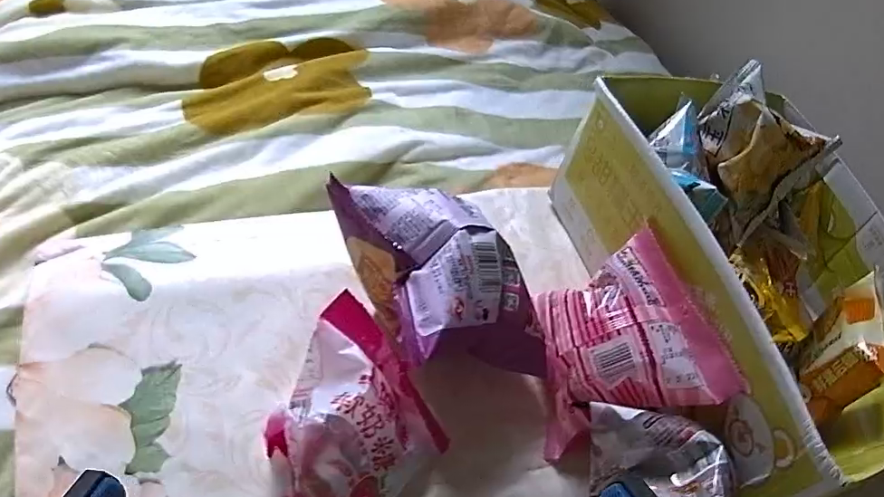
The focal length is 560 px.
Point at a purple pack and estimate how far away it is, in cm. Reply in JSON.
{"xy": [438, 273], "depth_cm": 26.6}
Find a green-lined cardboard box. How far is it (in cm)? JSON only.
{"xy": [610, 188], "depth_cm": 34.0}
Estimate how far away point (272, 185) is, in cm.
60.7
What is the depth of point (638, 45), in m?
0.95
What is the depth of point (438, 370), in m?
0.33
